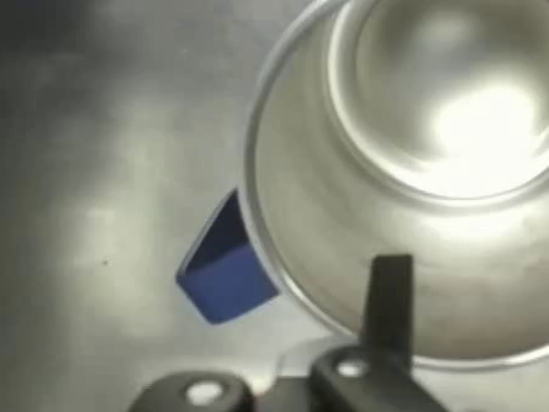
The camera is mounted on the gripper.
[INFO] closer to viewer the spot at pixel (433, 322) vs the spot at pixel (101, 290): The spot at pixel (433, 322).
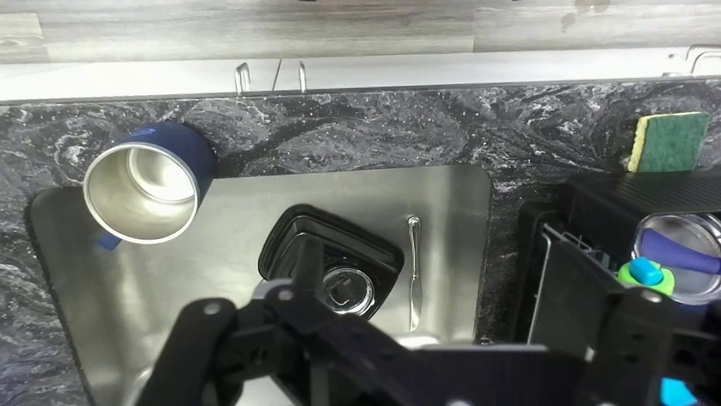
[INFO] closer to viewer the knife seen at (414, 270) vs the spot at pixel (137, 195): The spot at pixel (137, 195).
